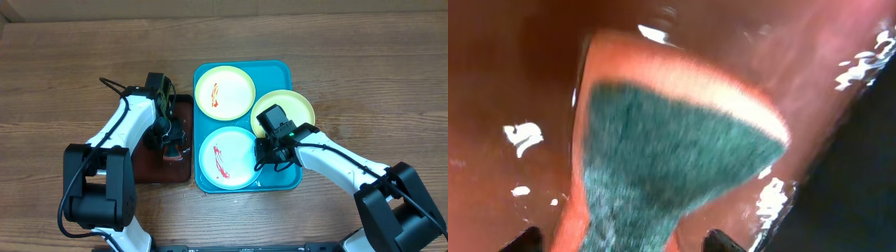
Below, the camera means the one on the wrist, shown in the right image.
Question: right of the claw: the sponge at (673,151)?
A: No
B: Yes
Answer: B: Yes

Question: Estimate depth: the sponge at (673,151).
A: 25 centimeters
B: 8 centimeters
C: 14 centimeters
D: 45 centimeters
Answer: B: 8 centimeters

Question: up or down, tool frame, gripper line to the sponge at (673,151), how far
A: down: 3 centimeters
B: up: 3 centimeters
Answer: B: up: 3 centimeters

